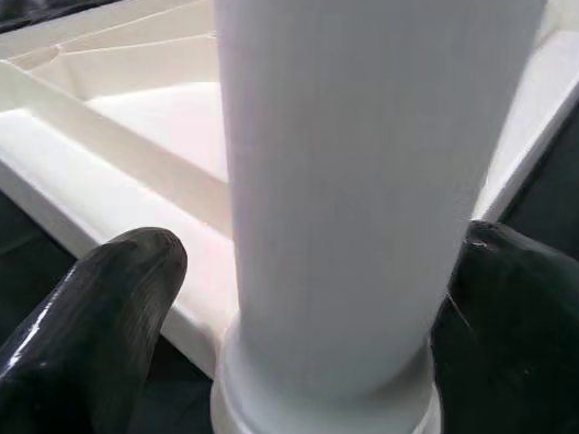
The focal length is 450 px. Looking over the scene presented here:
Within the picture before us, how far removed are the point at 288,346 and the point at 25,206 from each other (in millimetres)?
168

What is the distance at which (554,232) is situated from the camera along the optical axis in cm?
17.6

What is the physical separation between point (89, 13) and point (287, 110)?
0.33 meters

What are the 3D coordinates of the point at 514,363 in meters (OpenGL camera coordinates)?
(0.037, -0.024, -0.074)

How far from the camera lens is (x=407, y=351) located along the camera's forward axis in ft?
0.25

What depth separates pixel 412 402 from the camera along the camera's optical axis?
0.09m

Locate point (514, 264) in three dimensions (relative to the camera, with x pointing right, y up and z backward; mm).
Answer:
(37, -8, -75)

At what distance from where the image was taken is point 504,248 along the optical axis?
3.09 inches

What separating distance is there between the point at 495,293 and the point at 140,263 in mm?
62

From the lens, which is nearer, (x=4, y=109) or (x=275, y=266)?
(x=275, y=266)

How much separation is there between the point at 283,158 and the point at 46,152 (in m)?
0.21

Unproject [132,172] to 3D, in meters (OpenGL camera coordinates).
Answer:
(-0.074, 0.021, -0.206)

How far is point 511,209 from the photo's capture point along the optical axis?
18.7 centimetres

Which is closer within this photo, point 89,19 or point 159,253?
point 159,253

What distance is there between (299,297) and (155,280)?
0.092 feet

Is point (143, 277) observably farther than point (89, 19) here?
No

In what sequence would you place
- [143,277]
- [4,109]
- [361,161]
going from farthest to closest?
[4,109] → [143,277] → [361,161]

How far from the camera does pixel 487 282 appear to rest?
0.08m

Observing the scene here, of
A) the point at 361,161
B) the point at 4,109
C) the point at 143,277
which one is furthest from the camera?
the point at 4,109

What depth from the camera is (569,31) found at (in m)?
0.35

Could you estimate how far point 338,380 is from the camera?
2.99 inches

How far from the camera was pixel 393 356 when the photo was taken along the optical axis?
76 millimetres

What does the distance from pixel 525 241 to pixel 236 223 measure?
0.169 feet
